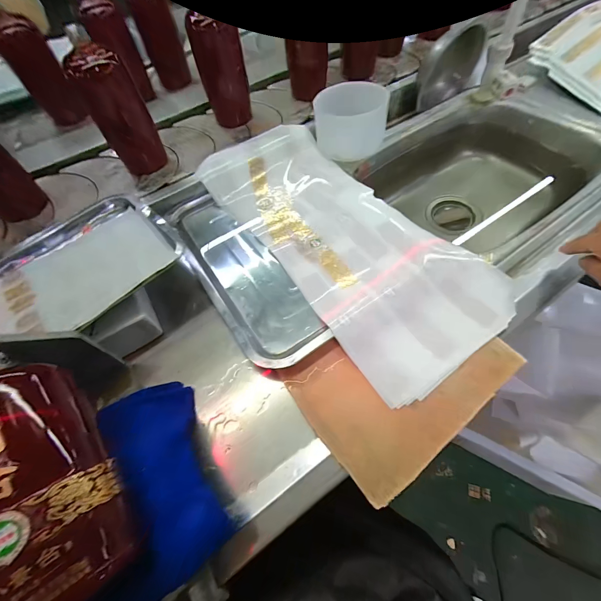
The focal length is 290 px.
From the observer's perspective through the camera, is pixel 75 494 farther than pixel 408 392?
No

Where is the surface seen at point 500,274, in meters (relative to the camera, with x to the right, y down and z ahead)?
(0.252, -0.033, 0.361)

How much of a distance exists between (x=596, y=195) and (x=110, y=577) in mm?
697

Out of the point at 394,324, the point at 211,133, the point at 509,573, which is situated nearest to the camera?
the point at 394,324

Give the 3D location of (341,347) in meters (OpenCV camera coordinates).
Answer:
(0.046, 0.053, 0.320)

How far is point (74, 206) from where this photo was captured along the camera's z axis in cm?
51.5

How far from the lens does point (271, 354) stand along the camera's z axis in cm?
32.8

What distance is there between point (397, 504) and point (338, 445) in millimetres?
717

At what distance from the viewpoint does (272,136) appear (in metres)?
0.530

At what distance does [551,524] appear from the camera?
754mm

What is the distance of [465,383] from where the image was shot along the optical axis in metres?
0.293

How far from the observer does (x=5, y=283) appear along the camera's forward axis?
1.185 feet

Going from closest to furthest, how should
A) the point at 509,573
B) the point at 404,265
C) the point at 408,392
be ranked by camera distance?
the point at 408,392 → the point at 404,265 → the point at 509,573

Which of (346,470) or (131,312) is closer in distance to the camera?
(346,470)

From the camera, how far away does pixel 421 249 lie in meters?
0.376

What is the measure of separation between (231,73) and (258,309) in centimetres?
44.8

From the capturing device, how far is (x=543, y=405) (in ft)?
2.087

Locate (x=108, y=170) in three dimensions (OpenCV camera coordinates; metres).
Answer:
(-0.336, -0.229, 0.501)

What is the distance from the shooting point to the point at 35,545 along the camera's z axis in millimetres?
165

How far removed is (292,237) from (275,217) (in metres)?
0.054

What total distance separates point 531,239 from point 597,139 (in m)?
0.289

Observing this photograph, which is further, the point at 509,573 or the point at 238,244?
the point at 509,573

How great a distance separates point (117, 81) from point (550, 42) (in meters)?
0.840
